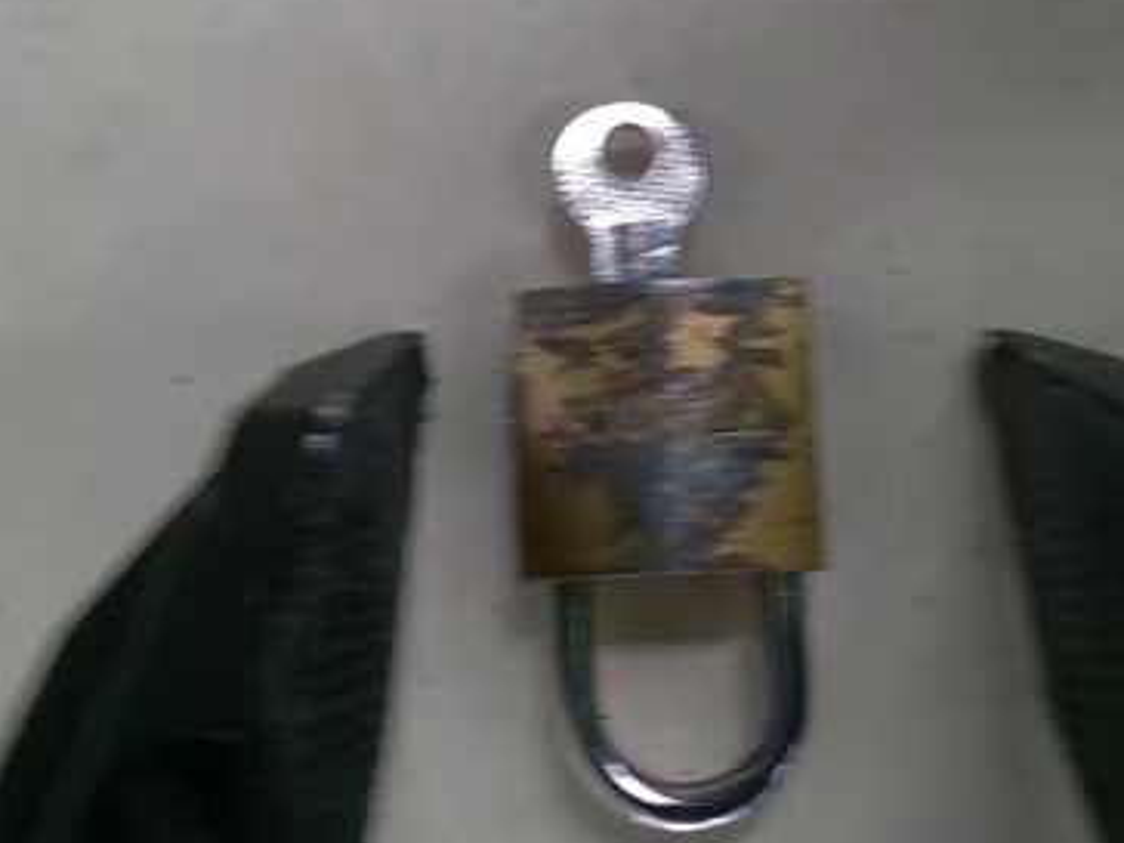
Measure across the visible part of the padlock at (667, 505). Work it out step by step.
Actual size ≈ 5.6 cm
Opposite edges: (647, 107), (685, 829)
Apparent size = sqrt((685 - 647)^2 + (829 - 107)^2) = 723 px
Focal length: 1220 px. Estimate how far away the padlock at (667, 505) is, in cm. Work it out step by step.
Depth = focal length * actual size / apparent size = 1220 * 5.6 / 723 = 9.4 cm
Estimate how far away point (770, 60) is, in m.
0.102
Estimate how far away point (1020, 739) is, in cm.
9.1
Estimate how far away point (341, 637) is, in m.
0.079
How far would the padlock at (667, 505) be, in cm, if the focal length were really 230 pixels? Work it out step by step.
Depth = focal length * actual size / apparent size = 230 * 5.6 / 723 = 1.8 cm
